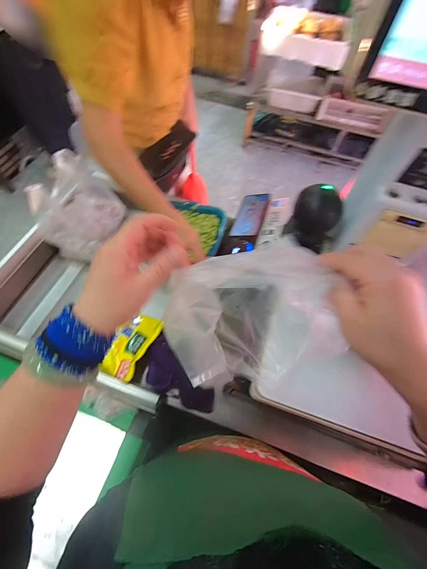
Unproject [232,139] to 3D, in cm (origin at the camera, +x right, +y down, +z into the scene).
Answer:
(19.0, -143.0, 256.0)

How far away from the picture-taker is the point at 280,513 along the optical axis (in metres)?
0.210

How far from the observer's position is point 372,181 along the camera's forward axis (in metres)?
0.455

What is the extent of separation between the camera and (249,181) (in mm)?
2231

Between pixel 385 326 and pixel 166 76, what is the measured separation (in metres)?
0.774

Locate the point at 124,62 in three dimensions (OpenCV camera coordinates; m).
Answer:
(-0.171, -0.427, 0.500)

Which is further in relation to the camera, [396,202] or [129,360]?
[129,360]

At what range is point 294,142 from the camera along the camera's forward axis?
246.7 centimetres

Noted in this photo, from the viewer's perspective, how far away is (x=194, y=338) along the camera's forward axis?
0.970 feet

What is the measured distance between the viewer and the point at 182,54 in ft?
2.239

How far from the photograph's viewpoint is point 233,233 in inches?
26.06

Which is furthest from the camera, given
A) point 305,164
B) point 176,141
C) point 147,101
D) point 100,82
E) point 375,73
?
point 305,164

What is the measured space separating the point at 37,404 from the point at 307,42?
2.522 meters

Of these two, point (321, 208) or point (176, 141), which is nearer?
point (321, 208)

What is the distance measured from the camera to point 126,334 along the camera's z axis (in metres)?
0.592

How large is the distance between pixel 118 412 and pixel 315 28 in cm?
249.9

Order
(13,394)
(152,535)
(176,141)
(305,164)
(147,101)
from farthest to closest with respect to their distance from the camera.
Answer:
(305,164) > (176,141) > (147,101) > (13,394) > (152,535)

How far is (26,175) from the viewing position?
83.47 inches

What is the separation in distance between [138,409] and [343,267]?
0.512 metres

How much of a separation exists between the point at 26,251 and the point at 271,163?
2.231m

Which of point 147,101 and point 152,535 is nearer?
point 152,535

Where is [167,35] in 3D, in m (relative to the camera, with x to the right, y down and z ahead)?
(-0.104, -0.562, 0.587)

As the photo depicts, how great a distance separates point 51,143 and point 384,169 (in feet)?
6.050
